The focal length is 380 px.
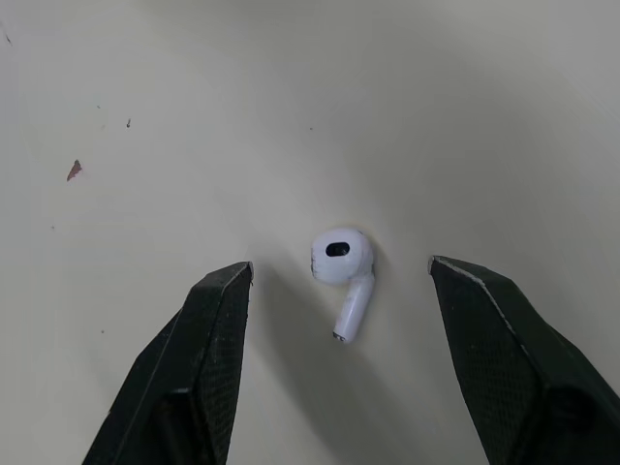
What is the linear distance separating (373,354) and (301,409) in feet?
0.08

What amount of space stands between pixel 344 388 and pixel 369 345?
0.01 metres

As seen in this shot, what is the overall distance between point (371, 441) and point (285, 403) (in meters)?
0.03

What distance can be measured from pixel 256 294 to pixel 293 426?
0.121 feet

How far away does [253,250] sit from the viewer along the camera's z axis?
10.9 centimetres

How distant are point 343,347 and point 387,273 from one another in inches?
0.92

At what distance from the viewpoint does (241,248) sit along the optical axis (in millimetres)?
109

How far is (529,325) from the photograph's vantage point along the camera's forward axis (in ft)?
0.21

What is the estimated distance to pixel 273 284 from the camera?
0.11 meters

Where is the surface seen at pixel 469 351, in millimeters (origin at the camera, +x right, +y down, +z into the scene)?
(33, 25, 79)

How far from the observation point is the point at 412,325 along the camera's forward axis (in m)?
0.10

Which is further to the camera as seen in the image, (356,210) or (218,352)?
(356,210)

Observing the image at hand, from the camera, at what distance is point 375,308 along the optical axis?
103 mm

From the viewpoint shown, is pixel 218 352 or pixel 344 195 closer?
pixel 218 352

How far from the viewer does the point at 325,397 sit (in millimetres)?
102

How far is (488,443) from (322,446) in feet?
0.15

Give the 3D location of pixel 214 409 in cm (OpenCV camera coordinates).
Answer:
(-1.7, 3.1, 6.7)

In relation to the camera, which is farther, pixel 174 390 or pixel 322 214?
pixel 322 214

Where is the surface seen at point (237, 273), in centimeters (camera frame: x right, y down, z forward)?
(-1.8, 1.0, 9.3)

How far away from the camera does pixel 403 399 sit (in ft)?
0.32

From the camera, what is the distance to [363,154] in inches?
4.24
